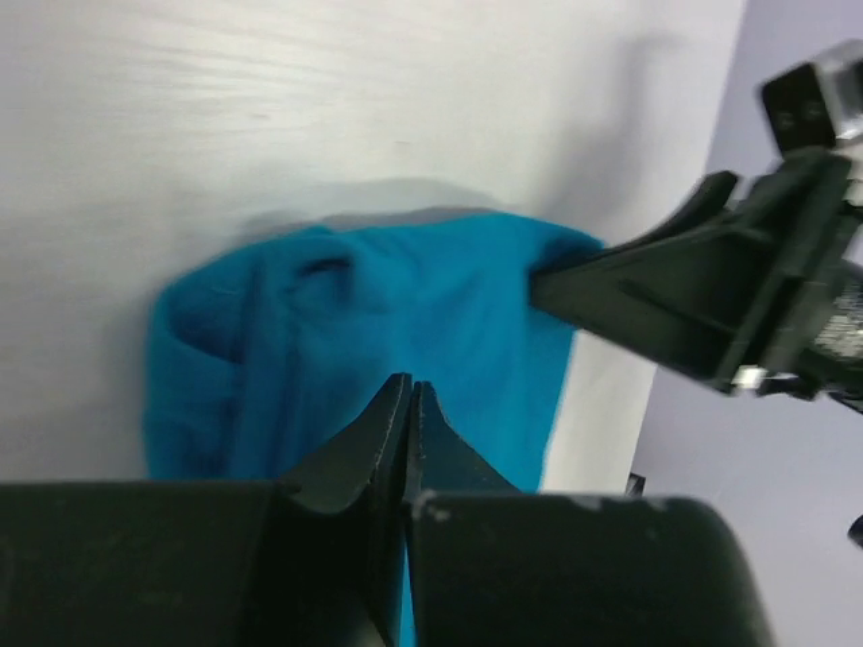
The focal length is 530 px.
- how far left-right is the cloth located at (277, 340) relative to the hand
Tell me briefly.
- Probably 33 millimetres to the left.
